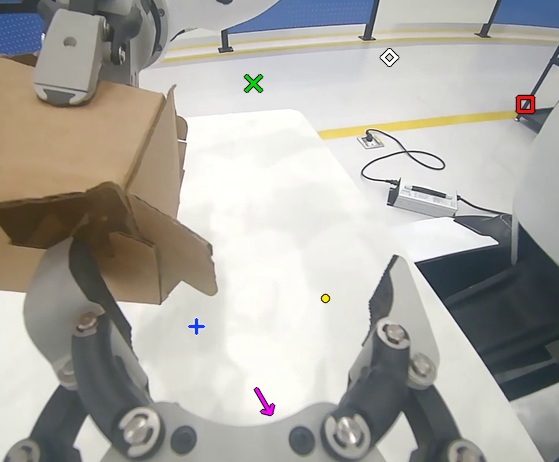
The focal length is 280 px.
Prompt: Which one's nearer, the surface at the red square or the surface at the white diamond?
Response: surface at the red square

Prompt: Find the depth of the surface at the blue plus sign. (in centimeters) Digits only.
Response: 28.1

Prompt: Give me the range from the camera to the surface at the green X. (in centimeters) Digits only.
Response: 222.7

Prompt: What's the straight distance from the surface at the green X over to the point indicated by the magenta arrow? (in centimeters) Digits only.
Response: 240.8

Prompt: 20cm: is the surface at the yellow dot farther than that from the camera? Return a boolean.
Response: true

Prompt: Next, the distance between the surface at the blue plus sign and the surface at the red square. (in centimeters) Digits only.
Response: 251.8

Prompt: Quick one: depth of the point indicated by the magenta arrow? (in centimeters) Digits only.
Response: 23.3

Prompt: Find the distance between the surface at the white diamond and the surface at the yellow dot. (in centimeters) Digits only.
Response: 301.5

